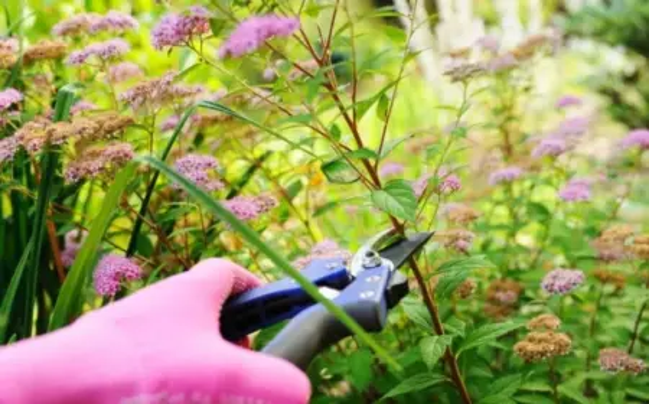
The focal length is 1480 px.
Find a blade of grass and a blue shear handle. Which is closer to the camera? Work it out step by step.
Blade of grass: pixel (266, 251), depth ≈ 85.4 cm
Blue shear handle: pixel (279, 299), depth ≈ 95.8 cm
Comparison: 85.4 < 95.8
Closer: blade of grass
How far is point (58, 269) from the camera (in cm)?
154.4
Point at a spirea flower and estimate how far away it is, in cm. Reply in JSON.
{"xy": [257, 33], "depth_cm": 109.5}
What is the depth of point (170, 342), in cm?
79.5
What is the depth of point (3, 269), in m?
1.56
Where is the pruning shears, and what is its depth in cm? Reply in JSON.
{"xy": [338, 286], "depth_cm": 99.0}
